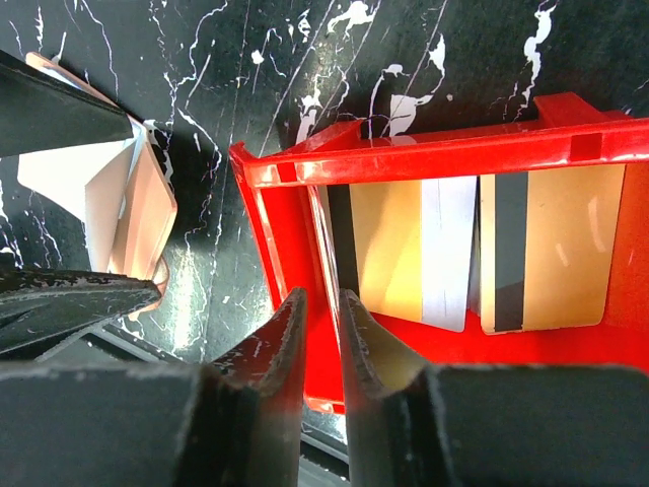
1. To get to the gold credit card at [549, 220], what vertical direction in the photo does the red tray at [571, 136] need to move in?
down
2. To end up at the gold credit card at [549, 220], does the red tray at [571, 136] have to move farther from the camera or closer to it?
farther
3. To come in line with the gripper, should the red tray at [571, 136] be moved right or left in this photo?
left
